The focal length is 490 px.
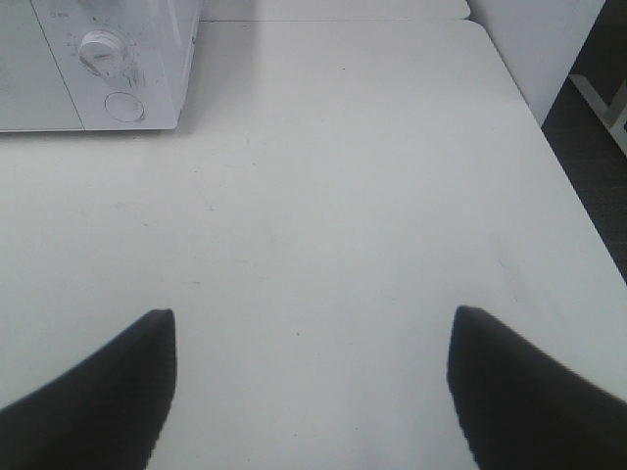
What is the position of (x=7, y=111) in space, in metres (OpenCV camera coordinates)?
(-0.297, -0.102, 0.480)

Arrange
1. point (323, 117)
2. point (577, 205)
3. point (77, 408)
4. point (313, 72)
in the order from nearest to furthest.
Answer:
point (77, 408), point (577, 205), point (323, 117), point (313, 72)

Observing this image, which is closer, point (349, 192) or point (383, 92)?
point (349, 192)

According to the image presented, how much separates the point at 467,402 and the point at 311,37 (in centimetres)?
62.0

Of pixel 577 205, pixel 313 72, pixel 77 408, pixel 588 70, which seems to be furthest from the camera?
pixel 588 70

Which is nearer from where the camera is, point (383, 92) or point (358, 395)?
point (358, 395)

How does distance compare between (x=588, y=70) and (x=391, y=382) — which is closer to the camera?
(x=391, y=382)

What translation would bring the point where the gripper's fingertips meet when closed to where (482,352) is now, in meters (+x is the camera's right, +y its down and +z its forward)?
(0.035, -0.003, -0.019)

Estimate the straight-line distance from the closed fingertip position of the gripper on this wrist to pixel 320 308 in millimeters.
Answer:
279

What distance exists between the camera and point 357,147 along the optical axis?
524 millimetres

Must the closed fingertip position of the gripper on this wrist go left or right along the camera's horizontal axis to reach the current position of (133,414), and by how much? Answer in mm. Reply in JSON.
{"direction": "left", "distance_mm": 34}

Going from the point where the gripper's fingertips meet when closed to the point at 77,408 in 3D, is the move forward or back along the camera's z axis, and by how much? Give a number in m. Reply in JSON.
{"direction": "back", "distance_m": 0.046}

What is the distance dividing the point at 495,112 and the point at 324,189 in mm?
237

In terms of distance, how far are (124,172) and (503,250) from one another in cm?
36.8

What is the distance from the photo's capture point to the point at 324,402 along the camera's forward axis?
1.141ft

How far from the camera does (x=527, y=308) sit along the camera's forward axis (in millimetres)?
402

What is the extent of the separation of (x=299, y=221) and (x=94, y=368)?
0.369m

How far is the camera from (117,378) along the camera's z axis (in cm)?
8.6

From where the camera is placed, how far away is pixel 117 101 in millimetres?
477

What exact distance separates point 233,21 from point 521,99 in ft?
1.292

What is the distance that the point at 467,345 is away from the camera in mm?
109

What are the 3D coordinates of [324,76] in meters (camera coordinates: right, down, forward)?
(0.014, -0.172, 0.605)

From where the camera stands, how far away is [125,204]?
0.464m

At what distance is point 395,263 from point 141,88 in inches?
11.37

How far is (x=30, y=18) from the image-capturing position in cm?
41.0

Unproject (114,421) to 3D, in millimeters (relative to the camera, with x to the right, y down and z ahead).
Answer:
(-34, 35, 85)

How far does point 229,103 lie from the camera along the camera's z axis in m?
0.566
